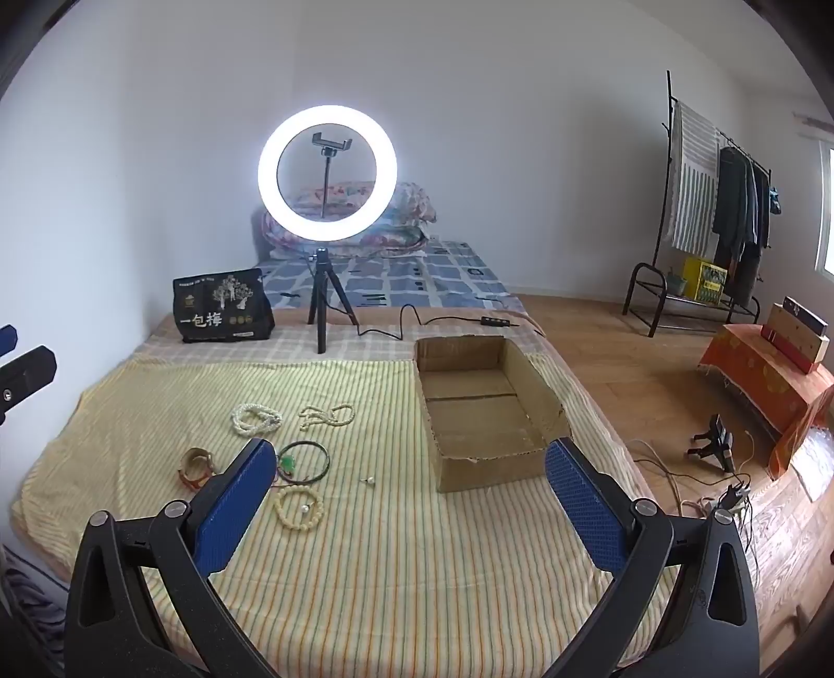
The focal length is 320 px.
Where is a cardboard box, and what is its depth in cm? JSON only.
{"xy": [493, 415], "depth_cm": 45.2}
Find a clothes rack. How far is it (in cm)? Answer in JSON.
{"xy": [655, 288], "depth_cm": 152.7}
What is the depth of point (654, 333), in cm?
152.3
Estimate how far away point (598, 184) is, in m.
1.565
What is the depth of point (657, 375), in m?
1.144
